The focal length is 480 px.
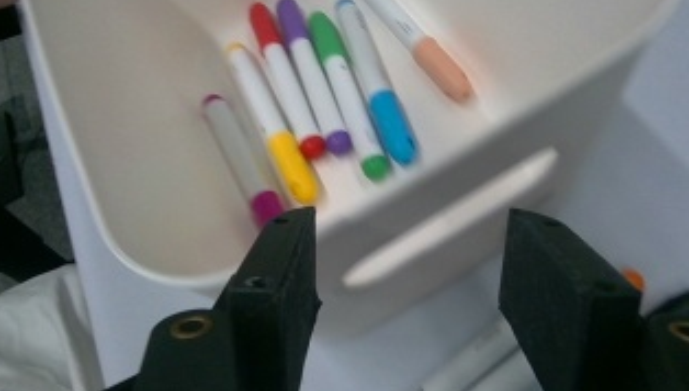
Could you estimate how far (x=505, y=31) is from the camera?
247mm

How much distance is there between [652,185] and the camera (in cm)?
24.7

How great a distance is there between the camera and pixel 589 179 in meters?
0.256

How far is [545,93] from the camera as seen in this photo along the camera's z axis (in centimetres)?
11.6

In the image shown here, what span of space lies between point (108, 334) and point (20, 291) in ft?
0.622

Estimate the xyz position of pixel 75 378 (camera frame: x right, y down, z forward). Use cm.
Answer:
(-19.6, 13.4, 35.2)

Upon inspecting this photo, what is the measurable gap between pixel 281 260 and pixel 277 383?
0.019m

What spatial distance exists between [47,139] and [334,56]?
1269 mm

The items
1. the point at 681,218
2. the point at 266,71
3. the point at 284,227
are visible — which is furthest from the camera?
the point at 266,71

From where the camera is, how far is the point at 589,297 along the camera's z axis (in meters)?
0.068

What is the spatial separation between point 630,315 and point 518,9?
0.198 m

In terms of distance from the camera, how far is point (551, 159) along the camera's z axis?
0.536 feet

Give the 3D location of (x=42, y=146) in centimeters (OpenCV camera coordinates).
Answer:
(-79.7, -13.0, 129.2)

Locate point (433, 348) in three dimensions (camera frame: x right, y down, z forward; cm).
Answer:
(4.5, 7.7, 23.8)

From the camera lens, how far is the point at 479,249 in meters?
0.217

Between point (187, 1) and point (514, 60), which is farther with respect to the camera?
point (187, 1)

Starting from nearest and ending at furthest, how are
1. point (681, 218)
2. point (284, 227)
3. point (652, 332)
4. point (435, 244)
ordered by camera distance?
point (652, 332)
point (284, 227)
point (435, 244)
point (681, 218)

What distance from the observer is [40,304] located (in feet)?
1.266

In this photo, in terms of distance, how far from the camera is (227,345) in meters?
0.064

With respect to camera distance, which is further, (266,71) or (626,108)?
(266,71)

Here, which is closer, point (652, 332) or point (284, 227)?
point (652, 332)

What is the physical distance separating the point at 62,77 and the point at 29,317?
300 millimetres

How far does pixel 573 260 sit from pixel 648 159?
0.725 ft
